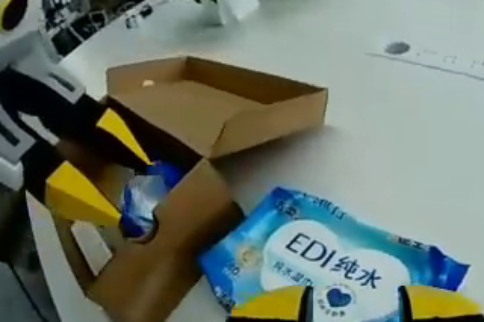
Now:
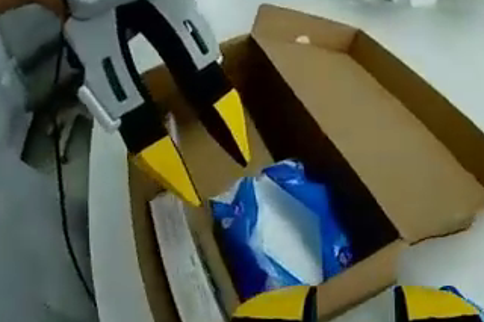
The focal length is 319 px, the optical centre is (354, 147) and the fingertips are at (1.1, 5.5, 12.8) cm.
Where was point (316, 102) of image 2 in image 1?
[166, 120]
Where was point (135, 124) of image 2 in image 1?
[34, 161]
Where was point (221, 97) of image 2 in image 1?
[100, 117]
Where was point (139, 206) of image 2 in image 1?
[66, 236]
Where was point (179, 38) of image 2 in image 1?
[48, 87]
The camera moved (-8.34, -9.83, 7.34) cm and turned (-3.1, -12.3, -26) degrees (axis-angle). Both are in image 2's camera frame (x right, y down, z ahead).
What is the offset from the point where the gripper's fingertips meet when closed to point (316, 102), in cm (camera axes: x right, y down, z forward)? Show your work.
In image 1: (166, 120)
Lens distortion: too large to triangulate
Depth by eye ≈ 27.0 cm
Right of the camera = (x - centre x) × depth / focal length = (316 - 354) × 27.0 / 319 = -3.2 cm
Down from the camera = (y - centre y) × depth / focal length = (102 - 147) × 27.0 / 319 = -3.8 cm
Offset = (right, down, depth) - fingertips = (-3.2, -3.8, 27.0) - (1.1, 5.5, 12.8) = (-4.3, -9.3, 14.2) cm
If I closed now, would that point be between the fingertips? no
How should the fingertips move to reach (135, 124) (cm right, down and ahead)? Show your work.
In image 1: (34, 161)
Lens distortion: too large to triangulate
Depth by eye ≈ 14.2 cm
Right of the camera ≈ -11.8 cm
Down from the camera ≈ -1.2 cm
Offset = (right, down, depth) - fingertips = (-11.8, -1.2, 14.2) - (1.1, 5.5, 12.8) = (-12.9, -6.7, 1.4) cm
If I closed now, would that point be between the fingertips? no
